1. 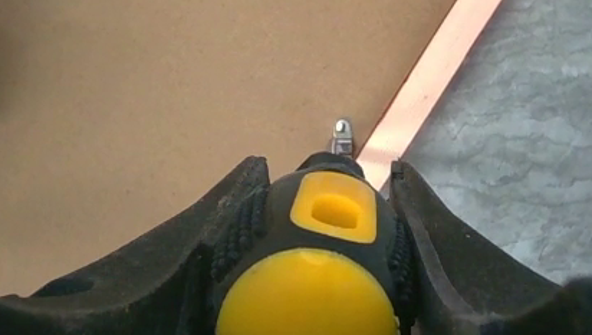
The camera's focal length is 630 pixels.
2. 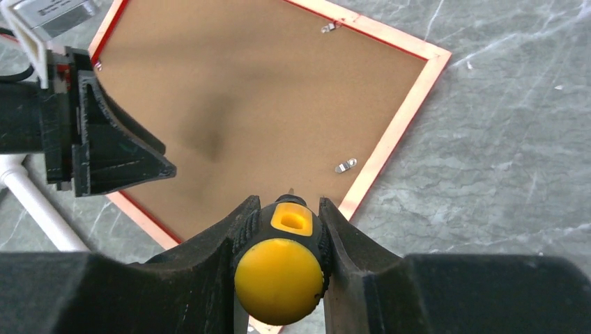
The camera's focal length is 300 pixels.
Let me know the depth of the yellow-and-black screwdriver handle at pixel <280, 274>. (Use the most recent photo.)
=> 8.4 centimetres
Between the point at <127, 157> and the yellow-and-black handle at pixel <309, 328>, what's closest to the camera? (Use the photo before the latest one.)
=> the yellow-and-black handle at pixel <309, 328>
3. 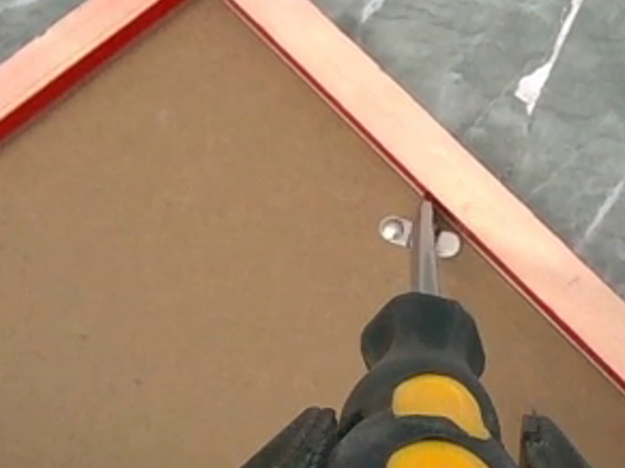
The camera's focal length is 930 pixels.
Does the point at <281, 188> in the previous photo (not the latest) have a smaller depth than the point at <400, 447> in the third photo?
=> no
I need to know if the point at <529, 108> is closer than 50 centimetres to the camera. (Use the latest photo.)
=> yes
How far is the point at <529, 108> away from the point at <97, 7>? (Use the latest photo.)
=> 13.1 centimetres
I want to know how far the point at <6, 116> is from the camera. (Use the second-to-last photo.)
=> 21.1 centimetres
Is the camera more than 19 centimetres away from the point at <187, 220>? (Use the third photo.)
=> yes
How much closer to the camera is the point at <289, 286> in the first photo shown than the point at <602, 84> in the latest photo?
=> 18.9 centimetres
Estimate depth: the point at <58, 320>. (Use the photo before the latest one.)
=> 3.1 centimetres
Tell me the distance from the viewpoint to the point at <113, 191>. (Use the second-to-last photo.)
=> 26.5 centimetres
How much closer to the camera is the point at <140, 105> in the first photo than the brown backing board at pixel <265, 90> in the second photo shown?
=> 6.4 centimetres
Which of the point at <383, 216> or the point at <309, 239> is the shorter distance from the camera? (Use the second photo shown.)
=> the point at <309, 239>
